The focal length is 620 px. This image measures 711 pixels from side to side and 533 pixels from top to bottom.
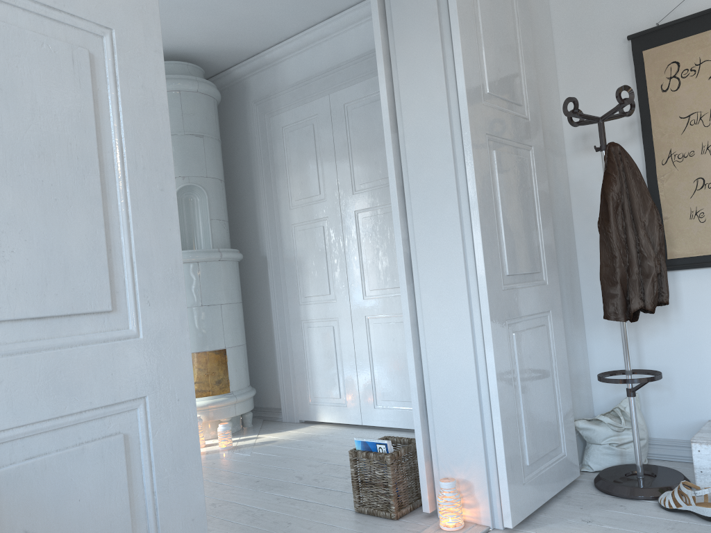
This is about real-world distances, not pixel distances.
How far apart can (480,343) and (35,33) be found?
1.74 m

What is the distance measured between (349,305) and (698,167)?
228 cm

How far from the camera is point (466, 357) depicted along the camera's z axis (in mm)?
2332

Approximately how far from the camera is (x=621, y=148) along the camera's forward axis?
2567mm

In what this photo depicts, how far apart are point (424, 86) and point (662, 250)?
118 centimetres

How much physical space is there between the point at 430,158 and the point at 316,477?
1764mm

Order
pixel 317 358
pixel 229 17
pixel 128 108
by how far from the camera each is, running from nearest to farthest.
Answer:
pixel 128 108, pixel 229 17, pixel 317 358

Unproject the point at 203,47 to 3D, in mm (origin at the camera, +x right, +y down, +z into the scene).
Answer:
(-1100, -1670, 4463)

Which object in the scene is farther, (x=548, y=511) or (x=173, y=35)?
(x=173, y=35)

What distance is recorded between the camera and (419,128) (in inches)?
95.5

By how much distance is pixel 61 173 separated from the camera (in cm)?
108

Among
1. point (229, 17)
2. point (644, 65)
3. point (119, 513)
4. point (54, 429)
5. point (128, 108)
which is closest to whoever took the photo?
point (54, 429)

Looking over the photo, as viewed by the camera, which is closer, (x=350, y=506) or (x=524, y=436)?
(x=524, y=436)

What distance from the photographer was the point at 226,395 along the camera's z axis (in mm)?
4340

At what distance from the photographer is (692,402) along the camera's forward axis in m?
2.86

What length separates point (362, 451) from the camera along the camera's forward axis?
8.51ft

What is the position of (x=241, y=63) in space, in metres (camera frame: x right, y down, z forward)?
(-0.88, -1.67, 4.79)

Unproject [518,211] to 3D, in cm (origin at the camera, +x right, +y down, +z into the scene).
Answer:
(66, -27, 251)

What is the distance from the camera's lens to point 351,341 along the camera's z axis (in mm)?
4262

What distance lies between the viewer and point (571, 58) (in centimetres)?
315

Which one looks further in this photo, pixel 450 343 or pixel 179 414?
pixel 450 343

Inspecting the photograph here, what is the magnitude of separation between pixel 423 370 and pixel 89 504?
160 cm

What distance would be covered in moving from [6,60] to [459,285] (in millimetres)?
1687
